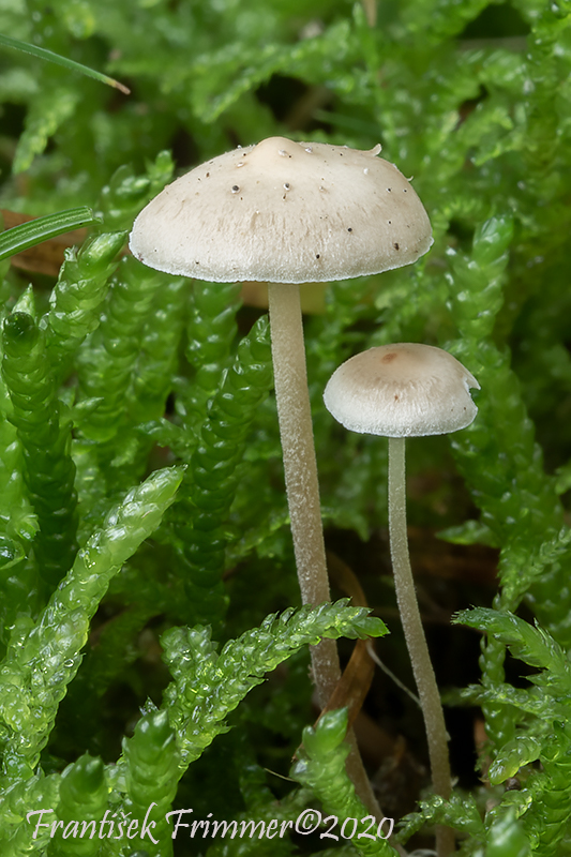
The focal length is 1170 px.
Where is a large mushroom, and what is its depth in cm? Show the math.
Position in the image: (289, 249)
Opposite edges: (276, 137), (324, 703)
Apparent span = sqrt((324 - 276)**2 + (703 - 137)**2) = 568 px
True span ~ 3.0 cm
Depth = focal length * true span / apparent span = 1170 * 3.0 / 568 = 6.2 cm
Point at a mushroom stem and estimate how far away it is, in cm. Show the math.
Position in the image: (306, 497)
Opposite edges: (272, 283), (379, 818)
Apparent span = sqrt((379 - 272)**2 + (818 - 283)**2) = 546 px
True span ~ 3.3 cm
Depth = focal length * true span / apparent span = 1170 * 3.3 / 546 = 7.1 cm
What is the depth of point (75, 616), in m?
0.065
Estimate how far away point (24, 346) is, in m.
0.068
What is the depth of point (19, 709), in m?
0.063
